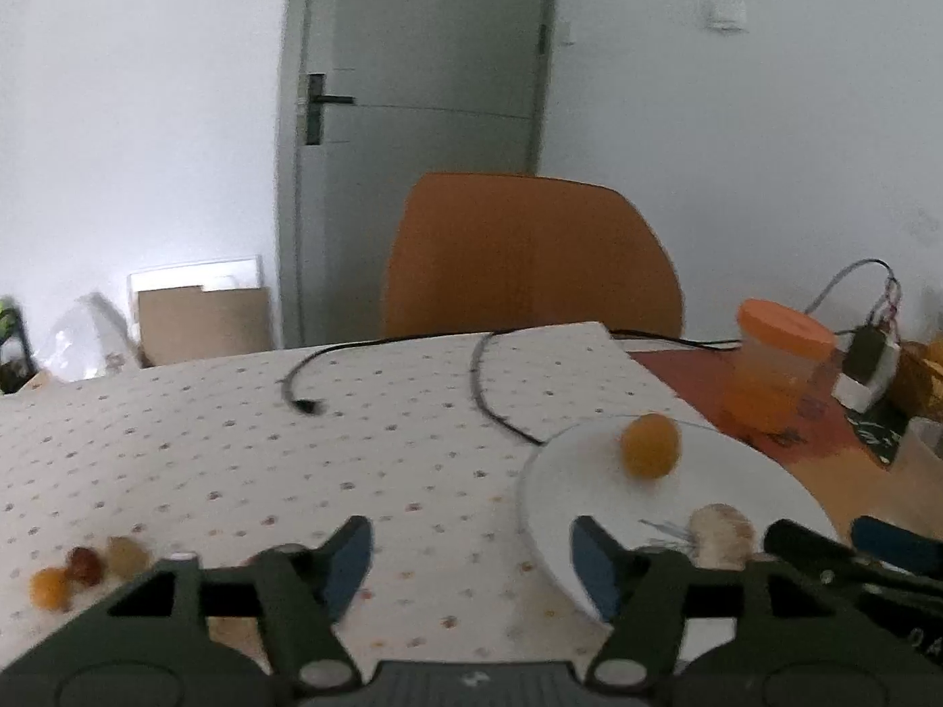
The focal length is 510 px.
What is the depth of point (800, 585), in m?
0.076
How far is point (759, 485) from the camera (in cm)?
31.7
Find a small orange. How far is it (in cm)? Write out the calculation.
Pixel: (650, 441)
Endpoints: (650, 413), (650, 479)
Size in the image = 479 - 413 = 66 px
Actual size ≈ 4.4 cm
Depth = focal length · actual size / size in the image = 510 · 4.4 / 66 = 34.0 cm
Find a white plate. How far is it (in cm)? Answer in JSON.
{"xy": [579, 475], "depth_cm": 31.6}
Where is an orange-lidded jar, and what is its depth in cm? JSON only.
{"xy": [785, 344], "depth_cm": 38.7}
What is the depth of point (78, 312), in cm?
118.5
